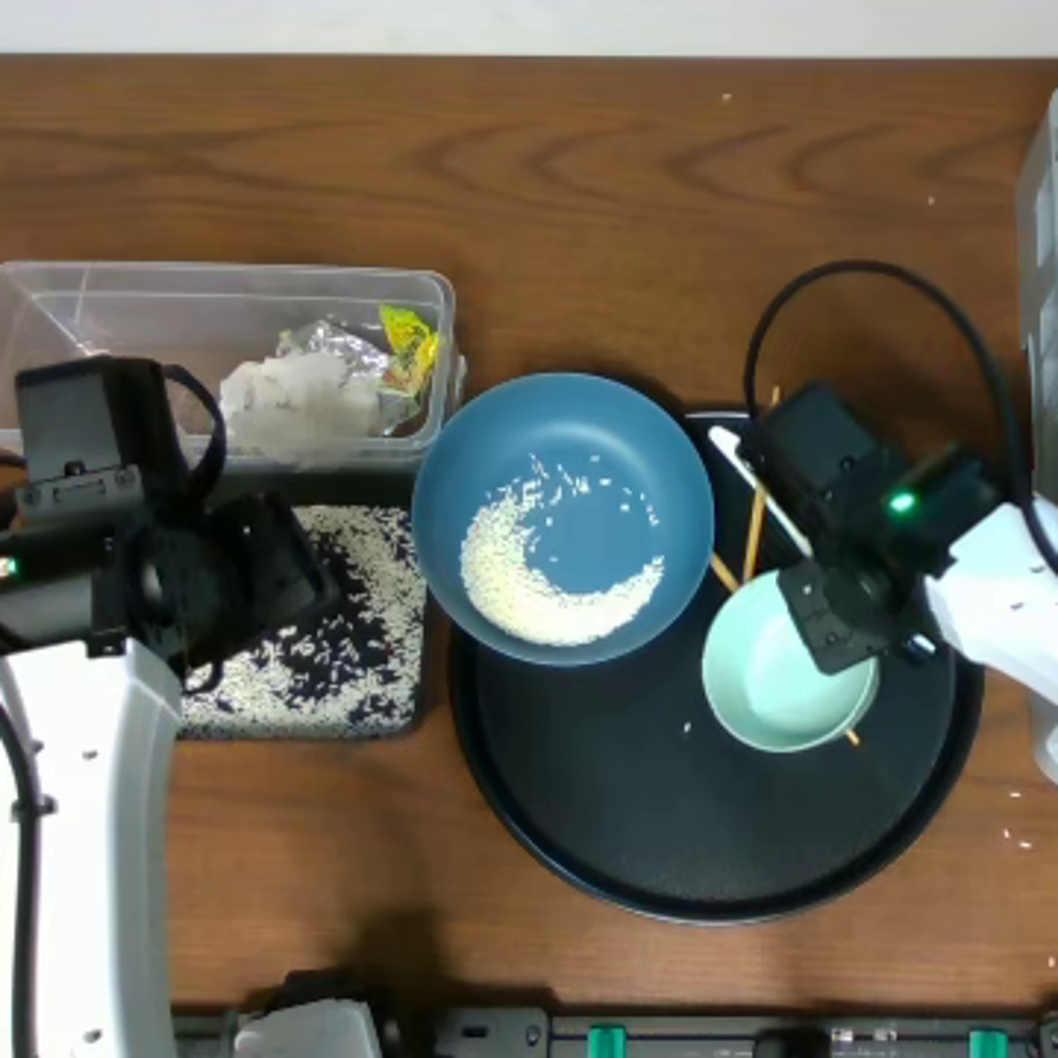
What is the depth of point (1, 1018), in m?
0.406
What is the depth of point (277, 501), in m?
0.694
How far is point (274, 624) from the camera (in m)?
0.666
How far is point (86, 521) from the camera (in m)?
0.499
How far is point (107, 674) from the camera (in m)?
0.462
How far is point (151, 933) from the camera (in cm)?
45.0
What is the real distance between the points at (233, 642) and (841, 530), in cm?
30.6
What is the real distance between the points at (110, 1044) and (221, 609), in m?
0.246
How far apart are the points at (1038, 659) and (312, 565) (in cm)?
37.0
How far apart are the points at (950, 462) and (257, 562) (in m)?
0.342
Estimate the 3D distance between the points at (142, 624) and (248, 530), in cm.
18.7
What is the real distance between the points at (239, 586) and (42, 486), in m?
0.123
